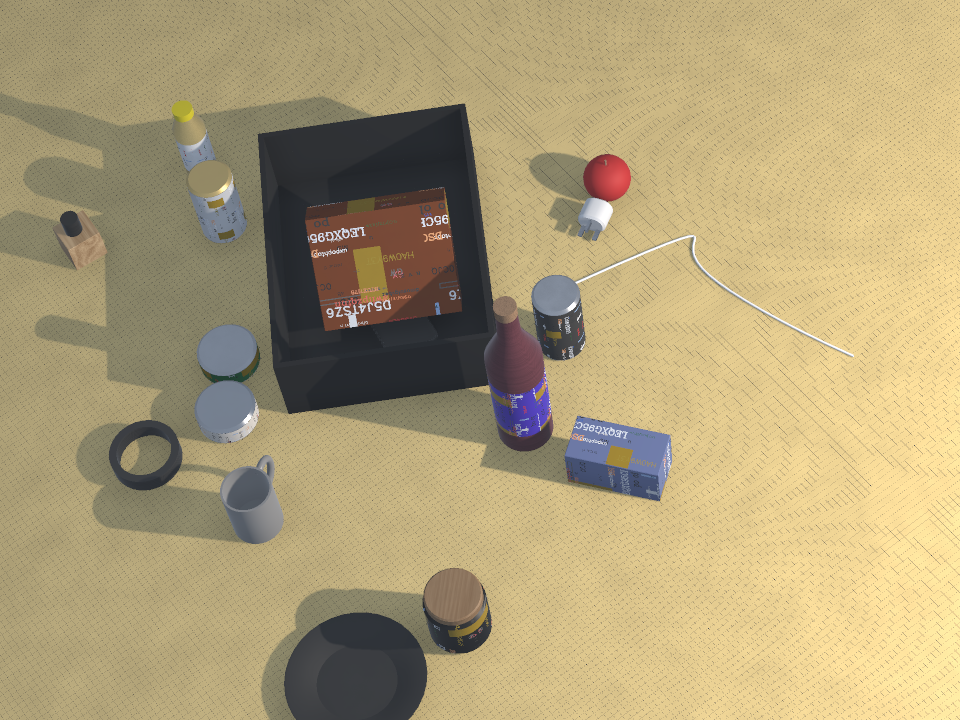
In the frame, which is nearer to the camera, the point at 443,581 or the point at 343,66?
the point at 443,581

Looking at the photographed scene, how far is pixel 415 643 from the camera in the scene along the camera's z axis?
2.979 meters

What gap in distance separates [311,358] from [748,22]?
893 millimetres

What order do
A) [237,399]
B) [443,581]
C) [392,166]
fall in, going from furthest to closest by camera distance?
[392,166] → [237,399] → [443,581]

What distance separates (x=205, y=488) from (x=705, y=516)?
679 millimetres

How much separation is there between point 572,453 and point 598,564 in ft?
0.488

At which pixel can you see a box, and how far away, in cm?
(618, 458), 303.0 cm

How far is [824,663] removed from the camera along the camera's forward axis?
2924 mm

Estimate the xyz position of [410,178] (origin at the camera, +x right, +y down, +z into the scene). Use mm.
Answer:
(-102, -266, 3393)

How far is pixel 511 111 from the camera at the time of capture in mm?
3443

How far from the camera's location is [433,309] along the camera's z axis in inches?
126.53

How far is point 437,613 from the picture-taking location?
2.911 meters

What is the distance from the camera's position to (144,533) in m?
3.126

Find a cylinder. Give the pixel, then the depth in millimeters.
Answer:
(71, 223), 3316 millimeters

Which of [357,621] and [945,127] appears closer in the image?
[357,621]

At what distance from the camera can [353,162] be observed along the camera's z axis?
338.2cm

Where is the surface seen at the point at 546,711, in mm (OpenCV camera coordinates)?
(84, 444, 2929)

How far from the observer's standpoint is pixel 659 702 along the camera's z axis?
2919mm

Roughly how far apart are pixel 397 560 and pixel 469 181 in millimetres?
549
